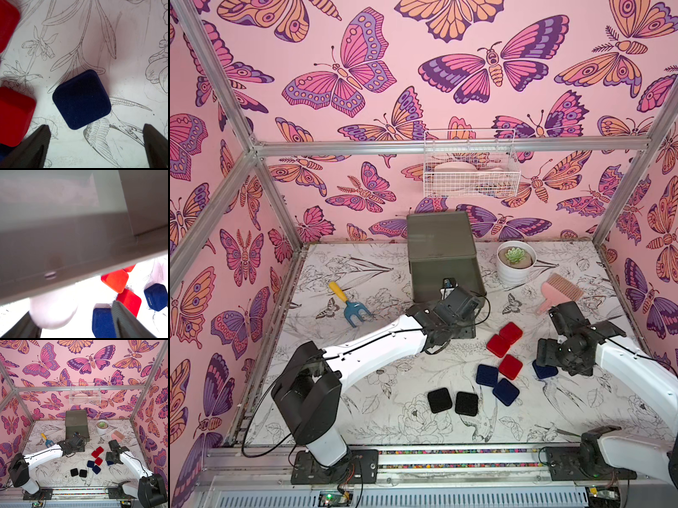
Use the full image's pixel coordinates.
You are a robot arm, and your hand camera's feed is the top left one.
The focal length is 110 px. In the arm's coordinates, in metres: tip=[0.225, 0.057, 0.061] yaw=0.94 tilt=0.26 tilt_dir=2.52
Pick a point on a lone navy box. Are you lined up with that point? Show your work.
Lone navy box: at (82, 99)
Going straight down, the gripper lands at: (97, 109)
Error right in the picture ≈ -0.017 m
Error up in the picture ≈ 0.012 m
Picture right, in the arm's axes = (cos(yaw), sin(yaw)) = (cos(0.94), sin(0.94)) = (0.590, 0.808)
Picture up, in the arm's axes = (-sin(yaw), cos(yaw)) = (-0.808, 0.590)
Move = error right * picture right + error up * picture up = -0.017 * (0.590, 0.808) + 0.012 * (-0.808, 0.590) = (-0.020, -0.007) m
New position = tip + move = (0.225, 0.057) + (-0.020, -0.007) = (0.205, 0.050) m
Length of the move = sqrt((-0.020)^2 + (-0.007)^2) = 0.021 m
Lined up (within 0.02 m)? 0.021 >= 0.02, so no
